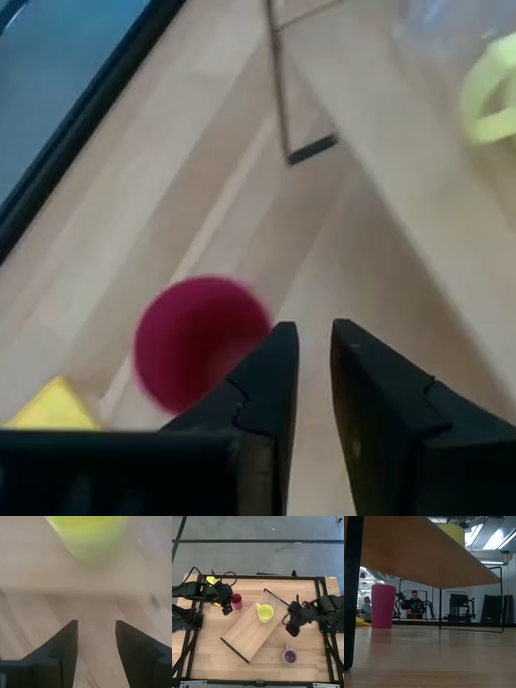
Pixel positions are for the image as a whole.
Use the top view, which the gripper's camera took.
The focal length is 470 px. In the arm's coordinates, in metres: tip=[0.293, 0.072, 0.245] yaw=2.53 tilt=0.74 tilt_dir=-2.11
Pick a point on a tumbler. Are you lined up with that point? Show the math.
Tumbler: at (194, 340)
Where the gripper would land if it went straight down: (312, 419)
Offset right in the picture ≈ -0.077 m
Offset up in the picture ≈ 0.046 m
Picture right, in the arm's axes = (cos(yaw), sin(yaw)) = (cos(2.53), sin(2.53)) = (-0.819, 0.574)
Picture up, in the arm's axes = (-sin(yaw), cos(yaw)) = (-0.574, -0.819)
Move = offset right × picture right + offset up × picture up = -0.077 × (-0.819, 0.574) + 0.046 × (-0.574, -0.819) = (0.037, -0.082) m
New position = tip + move = (0.293, 0.072) + (0.037, -0.082) = (0.330, -0.010) m
Distance to move = √(0.037² + (-0.082)²) = 0.090 m
Lined up (within 0.02 m)? 0.090 ≥ 0.02, so no
